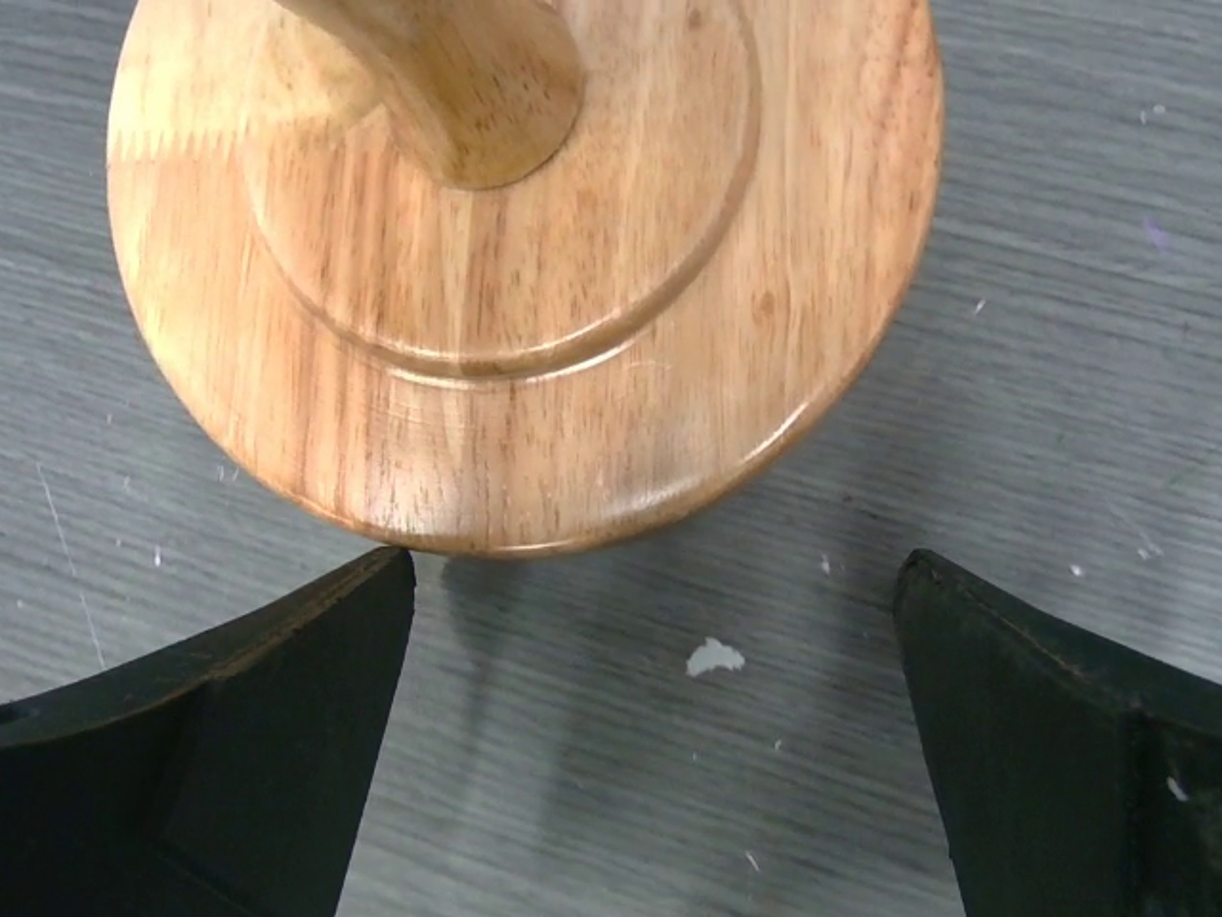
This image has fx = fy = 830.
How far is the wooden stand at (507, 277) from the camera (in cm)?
13.9
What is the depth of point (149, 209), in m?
0.142
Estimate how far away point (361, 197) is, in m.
0.132
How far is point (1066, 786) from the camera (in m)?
0.086
